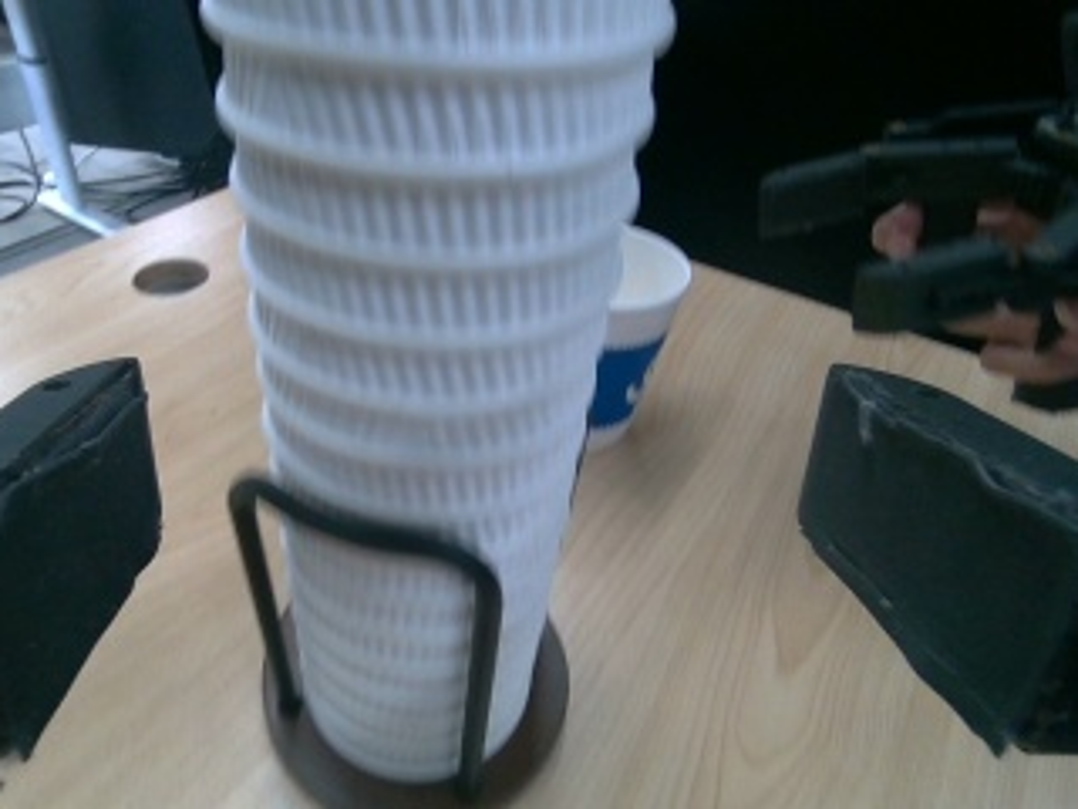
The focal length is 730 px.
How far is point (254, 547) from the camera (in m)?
0.188
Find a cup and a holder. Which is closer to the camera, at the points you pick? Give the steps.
Cup: pixel (655, 281), depth ≈ 32.9 cm
Holder: pixel (490, 780), depth ≈ 22.8 cm
Compare the depths: 22.8 < 32.9
Closer: holder
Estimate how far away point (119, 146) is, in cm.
191.4
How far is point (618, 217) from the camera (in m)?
0.126
